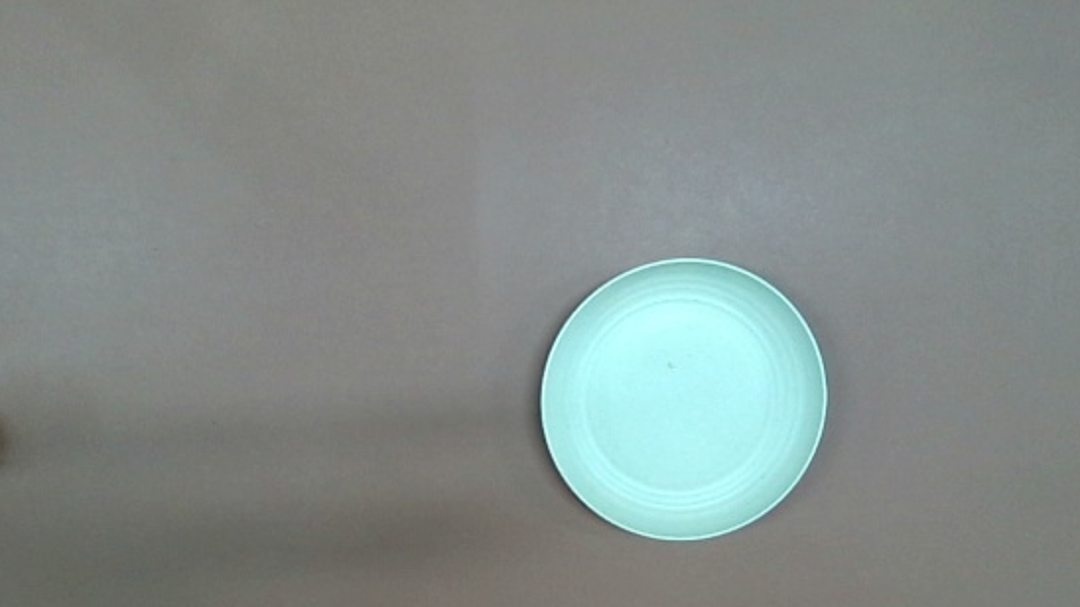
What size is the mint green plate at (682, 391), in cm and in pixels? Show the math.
Physical size ≈ 22.2 cm
Edges: (542, 399), (826, 399)
Size in pixels = 826 - 542 = 284 px
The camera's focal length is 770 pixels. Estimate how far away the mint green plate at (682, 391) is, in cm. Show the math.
Depth = focal length * physical size / size in pixels = 770 * 22.2 / 284 = 60.2 cm
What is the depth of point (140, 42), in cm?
59.1
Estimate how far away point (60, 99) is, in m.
0.599
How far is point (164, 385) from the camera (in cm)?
63.1
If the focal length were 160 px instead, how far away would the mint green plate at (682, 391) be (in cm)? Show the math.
Depth = focal length * physical size / size in pixels = 160 * 22.2 / 284 = 12.5 cm
